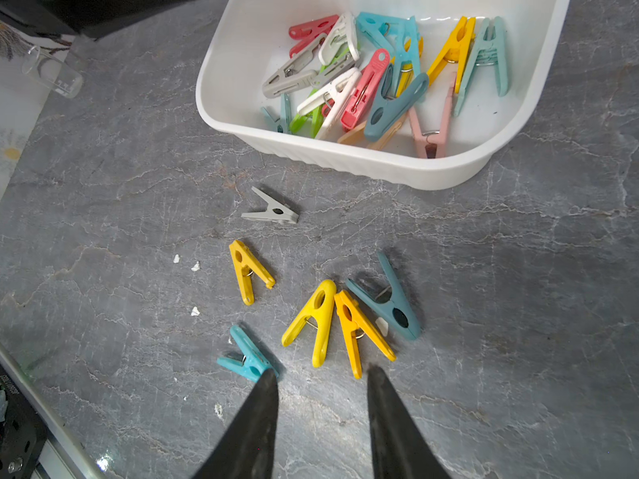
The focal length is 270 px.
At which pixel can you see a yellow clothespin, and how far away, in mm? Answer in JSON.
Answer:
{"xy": [245, 270], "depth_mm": 244}

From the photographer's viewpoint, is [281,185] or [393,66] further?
[281,185]

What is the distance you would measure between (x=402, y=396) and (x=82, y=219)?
1.463 feet

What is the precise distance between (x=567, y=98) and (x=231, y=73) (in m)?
0.26

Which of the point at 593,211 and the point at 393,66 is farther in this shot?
the point at 393,66

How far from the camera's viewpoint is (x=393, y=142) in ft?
0.72

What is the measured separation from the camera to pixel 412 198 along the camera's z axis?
8.21 inches

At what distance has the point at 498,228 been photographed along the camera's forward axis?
0.18 metres

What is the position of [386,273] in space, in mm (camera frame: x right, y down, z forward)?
(47, 22, 189)

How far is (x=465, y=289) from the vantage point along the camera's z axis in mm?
184

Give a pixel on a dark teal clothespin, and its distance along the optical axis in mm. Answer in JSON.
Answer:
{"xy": [388, 298], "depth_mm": 198}

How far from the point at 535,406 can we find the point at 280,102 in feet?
0.98

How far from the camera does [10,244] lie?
17.02 inches

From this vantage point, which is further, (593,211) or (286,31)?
(286,31)

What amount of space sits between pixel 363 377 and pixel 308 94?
0.779ft

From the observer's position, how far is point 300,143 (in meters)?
0.18

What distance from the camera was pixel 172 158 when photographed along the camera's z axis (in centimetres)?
32.4

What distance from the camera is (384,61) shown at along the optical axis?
0.661 feet

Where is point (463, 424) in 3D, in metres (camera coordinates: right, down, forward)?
(0.089, 0.106, 0.171)

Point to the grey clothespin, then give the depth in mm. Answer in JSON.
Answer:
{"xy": [272, 211], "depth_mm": 240}

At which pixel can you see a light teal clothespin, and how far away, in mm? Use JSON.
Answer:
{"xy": [245, 360], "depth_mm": 222}
